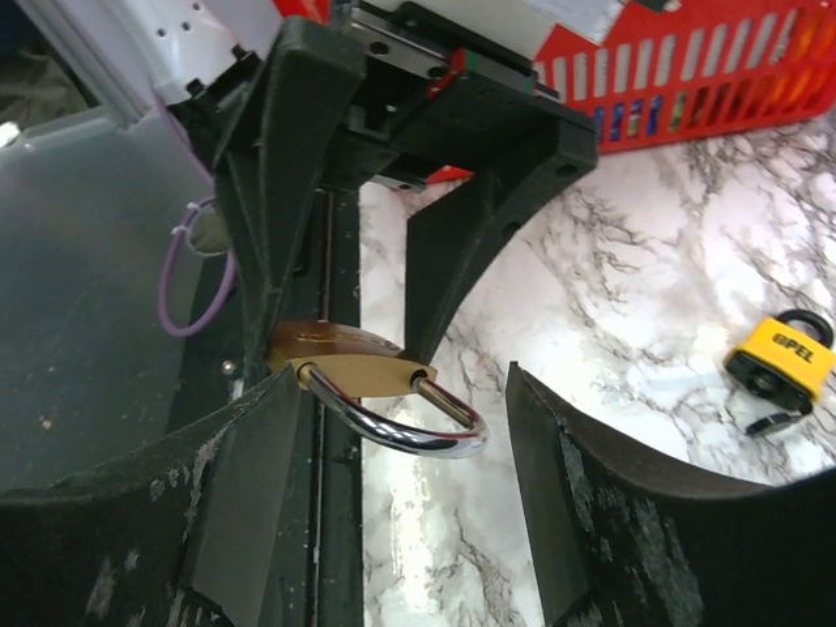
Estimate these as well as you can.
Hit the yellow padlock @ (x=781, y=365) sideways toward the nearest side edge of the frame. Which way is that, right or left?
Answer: right
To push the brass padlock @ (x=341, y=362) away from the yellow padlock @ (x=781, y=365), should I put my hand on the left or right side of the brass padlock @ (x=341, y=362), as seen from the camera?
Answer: right
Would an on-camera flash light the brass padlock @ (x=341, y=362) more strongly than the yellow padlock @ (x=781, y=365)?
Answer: yes
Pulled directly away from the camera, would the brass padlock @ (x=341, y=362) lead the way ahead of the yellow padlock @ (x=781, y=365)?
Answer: no
